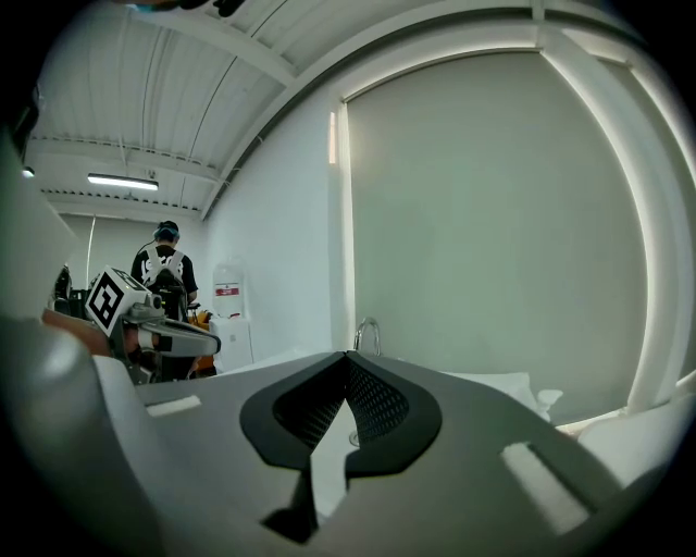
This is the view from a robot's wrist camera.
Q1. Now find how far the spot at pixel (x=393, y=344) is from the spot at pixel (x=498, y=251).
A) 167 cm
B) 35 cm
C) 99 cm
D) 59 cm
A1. D) 59 cm

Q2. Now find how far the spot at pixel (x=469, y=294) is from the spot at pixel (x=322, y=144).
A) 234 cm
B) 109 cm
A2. B) 109 cm

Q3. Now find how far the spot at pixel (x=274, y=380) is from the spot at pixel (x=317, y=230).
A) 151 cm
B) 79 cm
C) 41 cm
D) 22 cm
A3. B) 79 cm

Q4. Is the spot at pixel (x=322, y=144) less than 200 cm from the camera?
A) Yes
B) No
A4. A) Yes

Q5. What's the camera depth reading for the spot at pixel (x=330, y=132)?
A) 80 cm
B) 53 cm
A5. A) 80 cm

